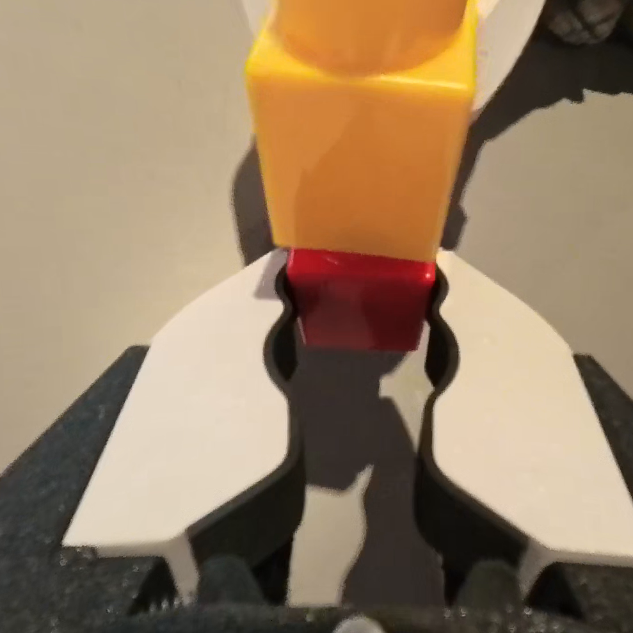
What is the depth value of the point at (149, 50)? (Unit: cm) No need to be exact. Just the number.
26

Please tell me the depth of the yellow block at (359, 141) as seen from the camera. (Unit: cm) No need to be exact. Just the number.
8

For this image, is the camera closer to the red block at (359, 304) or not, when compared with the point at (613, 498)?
No

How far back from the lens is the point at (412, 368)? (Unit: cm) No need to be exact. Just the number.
22

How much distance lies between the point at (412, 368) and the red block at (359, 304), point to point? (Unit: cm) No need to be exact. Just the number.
11

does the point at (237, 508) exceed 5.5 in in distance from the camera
No

